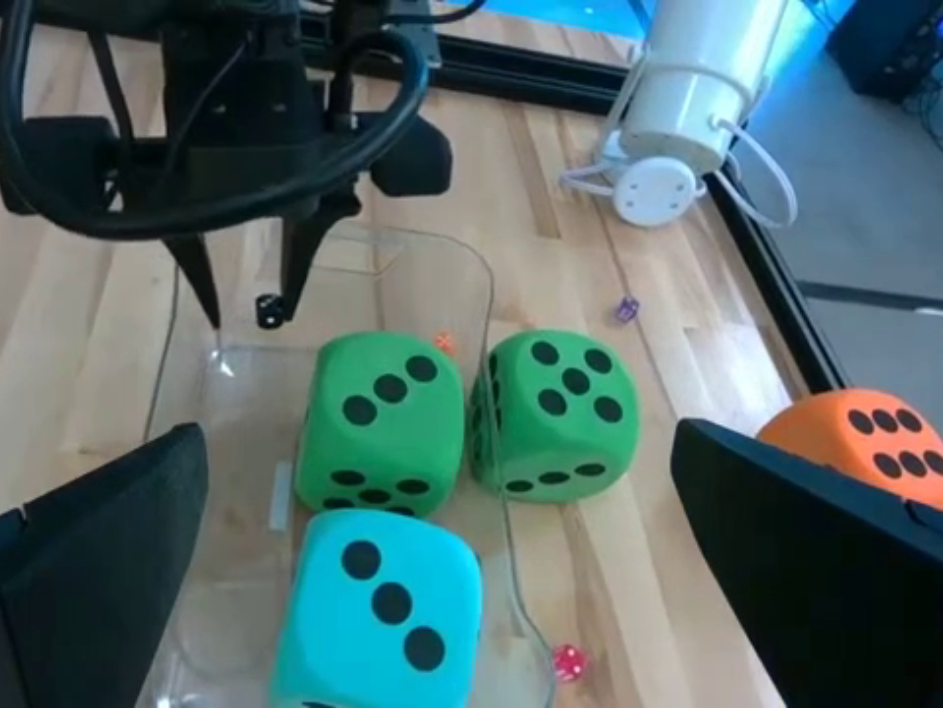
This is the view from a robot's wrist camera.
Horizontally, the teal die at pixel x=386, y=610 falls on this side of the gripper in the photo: left
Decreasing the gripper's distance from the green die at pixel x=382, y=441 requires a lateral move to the left.
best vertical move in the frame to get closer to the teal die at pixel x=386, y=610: down
